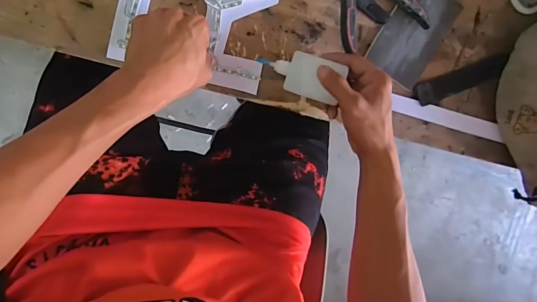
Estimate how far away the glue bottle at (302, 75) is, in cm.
43.1
